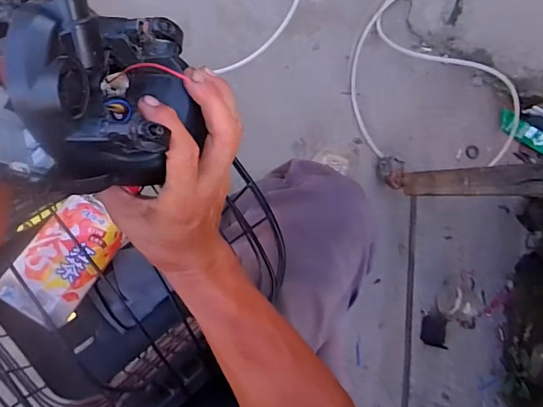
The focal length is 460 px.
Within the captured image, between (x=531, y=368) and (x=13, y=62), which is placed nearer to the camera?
(x=13, y=62)

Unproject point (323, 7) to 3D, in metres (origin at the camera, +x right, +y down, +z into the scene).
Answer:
(0.139, -0.544, 1.244)

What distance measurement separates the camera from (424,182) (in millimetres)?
1124

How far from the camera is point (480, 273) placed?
1.290 m

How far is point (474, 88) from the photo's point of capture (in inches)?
51.26

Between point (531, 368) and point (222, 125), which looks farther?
point (531, 368)

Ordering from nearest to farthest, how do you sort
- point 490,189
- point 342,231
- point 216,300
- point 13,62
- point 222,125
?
point 13,62 → point 222,125 → point 216,300 → point 342,231 → point 490,189

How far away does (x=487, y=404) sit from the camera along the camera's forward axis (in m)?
1.288

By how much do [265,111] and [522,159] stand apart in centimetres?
72.8

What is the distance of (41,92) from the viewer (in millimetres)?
238

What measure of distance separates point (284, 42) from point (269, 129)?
0.789ft

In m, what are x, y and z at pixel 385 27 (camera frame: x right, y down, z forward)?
(0.309, -0.491, 1.265)

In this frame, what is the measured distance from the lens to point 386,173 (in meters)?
1.186

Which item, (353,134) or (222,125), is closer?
(222,125)

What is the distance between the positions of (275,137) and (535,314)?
0.817 m

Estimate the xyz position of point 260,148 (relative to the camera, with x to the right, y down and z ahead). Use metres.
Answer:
(-0.034, -0.151, 1.233)

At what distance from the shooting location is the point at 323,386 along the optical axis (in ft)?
1.400

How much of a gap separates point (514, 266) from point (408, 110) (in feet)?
1.688

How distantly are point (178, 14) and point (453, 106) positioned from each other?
0.792 meters

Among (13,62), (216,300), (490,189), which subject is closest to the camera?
(13,62)

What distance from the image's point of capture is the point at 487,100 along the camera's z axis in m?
1.295

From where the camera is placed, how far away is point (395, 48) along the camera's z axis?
1.245 metres

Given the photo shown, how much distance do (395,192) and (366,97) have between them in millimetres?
280
